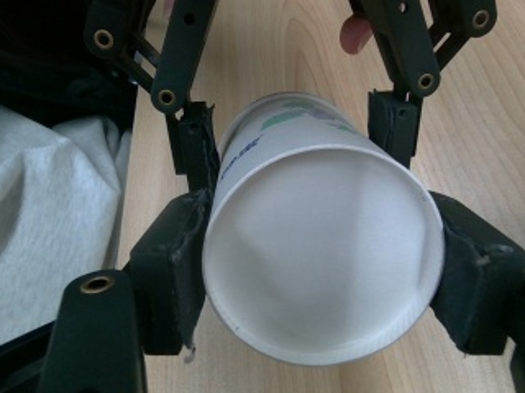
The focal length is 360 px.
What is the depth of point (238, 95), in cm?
24.8
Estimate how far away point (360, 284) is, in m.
0.077
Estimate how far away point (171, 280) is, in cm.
6.7
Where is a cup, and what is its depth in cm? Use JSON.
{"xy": [324, 248], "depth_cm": 7.4}
